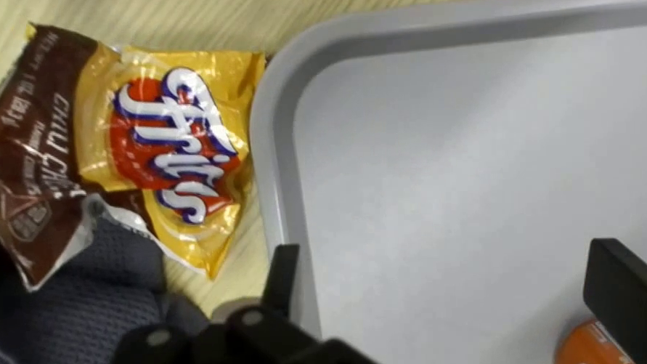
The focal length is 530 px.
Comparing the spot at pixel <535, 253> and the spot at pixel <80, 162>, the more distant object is the spot at pixel <535, 253>.
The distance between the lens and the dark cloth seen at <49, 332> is 26.1 centimeters.
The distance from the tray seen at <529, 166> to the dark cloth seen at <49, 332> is 25.8 centimeters.
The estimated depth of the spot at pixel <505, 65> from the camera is 27.2 centimeters.
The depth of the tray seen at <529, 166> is 28.3 centimeters.
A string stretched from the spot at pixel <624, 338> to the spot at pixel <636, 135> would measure 17.9 centimeters.
